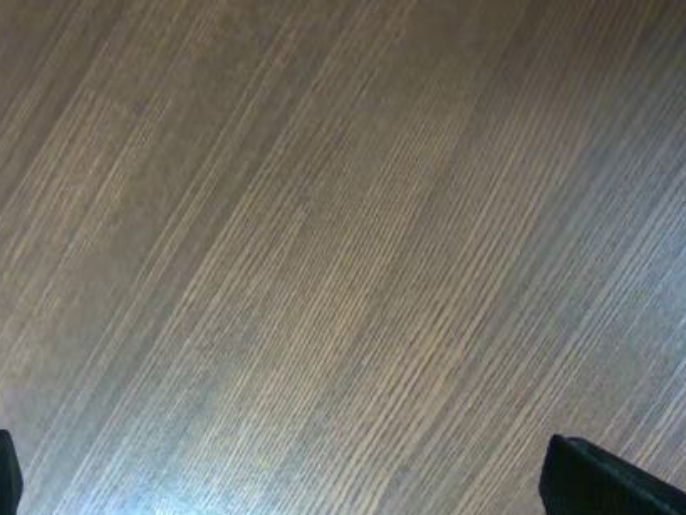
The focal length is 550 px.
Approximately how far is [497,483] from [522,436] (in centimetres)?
2.5

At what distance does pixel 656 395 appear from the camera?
0.26 meters

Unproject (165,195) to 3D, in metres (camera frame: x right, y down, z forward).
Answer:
(-0.098, -0.034, 0.292)

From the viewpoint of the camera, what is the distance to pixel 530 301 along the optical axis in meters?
0.27

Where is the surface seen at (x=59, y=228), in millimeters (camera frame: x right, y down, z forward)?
(-162, -16, 297)

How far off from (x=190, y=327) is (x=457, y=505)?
16.0 centimetres

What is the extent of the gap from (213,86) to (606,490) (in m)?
0.27

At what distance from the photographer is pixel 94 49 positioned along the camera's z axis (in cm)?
30.3

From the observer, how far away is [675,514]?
0.07 meters

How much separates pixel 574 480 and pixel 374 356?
0.613ft

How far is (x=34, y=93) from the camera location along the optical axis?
0.30 m

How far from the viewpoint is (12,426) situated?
0.29 metres

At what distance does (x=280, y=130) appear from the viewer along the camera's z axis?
11.33 inches

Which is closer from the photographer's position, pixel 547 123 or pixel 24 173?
pixel 547 123

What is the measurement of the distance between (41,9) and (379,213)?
237 millimetres

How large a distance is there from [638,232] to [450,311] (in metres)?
0.09

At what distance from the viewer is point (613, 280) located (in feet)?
0.87

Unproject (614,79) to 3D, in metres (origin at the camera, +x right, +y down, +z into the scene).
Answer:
(0.130, -0.085, 0.273)

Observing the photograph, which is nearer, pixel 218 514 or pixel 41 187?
pixel 218 514

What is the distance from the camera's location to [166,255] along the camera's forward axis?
28.9 cm

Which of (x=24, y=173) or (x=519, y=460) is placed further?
(x=24, y=173)
